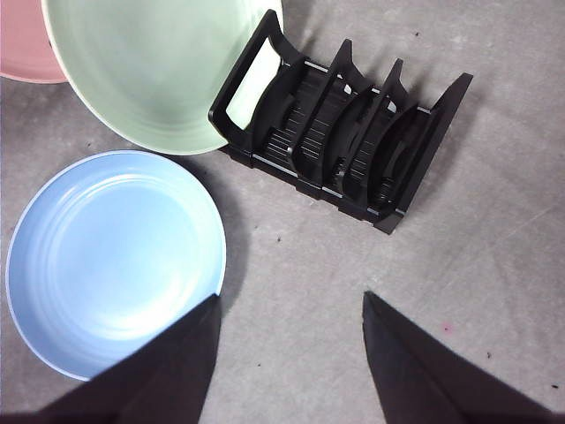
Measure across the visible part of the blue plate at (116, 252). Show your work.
Real size ≈ 19.6 cm
Edge pixels: (14, 319), (203, 187)
Apparent size = sqrt((203 - 14)^2 + (319 - 187)^2) = 231 px
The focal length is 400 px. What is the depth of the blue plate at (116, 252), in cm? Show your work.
Depth = focal length * real size / apparent size = 400 * 19.6 / 231 = 33.9 cm
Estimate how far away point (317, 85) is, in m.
0.367
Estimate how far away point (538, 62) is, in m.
0.372
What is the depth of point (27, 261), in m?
0.357
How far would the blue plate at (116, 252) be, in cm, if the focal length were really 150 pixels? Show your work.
Depth = focal length * real size / apparent size = 150 * 19.6 / 231 = 12.7 cm
